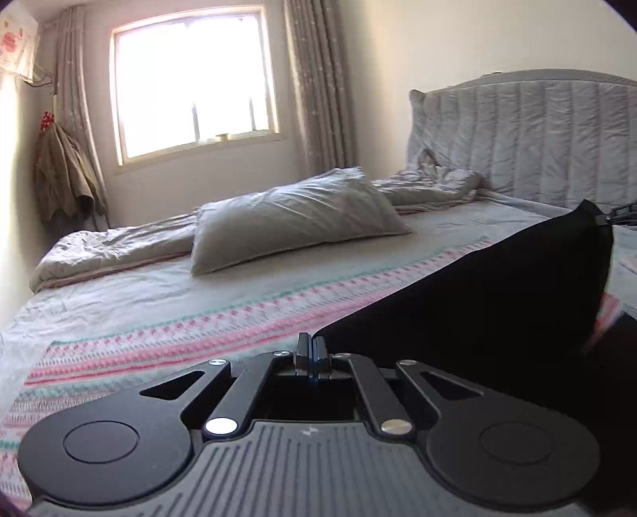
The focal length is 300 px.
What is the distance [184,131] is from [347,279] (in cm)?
200.1

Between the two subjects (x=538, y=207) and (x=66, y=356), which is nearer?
(x=66, y=356)

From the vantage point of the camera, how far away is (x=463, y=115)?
1.018 meters

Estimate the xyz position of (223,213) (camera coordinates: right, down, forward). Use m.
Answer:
(-0.236, -0.150, 0.765)

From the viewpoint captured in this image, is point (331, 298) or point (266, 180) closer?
point (331, 298)

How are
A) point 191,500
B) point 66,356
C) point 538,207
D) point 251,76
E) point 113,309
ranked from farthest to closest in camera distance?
point 251,76, point 538,207, point 113,309, point 66,356, point 191,500

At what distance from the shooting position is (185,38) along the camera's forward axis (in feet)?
5.476

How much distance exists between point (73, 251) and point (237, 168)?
1505 mm

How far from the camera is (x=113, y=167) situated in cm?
174.2

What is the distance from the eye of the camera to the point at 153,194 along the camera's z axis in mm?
1943

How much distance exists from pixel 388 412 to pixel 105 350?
1.794 feet

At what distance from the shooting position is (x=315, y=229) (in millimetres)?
783

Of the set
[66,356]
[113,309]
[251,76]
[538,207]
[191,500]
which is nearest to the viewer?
[191,500]

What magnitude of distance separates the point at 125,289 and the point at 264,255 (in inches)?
15.51

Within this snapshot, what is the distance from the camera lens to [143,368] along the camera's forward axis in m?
0.385

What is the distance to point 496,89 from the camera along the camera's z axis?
82.6 centimetres

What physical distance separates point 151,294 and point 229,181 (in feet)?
5.609

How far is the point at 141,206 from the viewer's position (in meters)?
1.930

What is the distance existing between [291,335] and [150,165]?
2036 millimetres

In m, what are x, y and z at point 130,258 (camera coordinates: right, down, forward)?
(-0.581, -0.035, 0.829)

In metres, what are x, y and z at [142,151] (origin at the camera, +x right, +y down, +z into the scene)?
(-1.263, -0.880, 1.838)

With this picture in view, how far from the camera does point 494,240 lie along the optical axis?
671mm

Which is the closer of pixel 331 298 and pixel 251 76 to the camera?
pixel 331 298
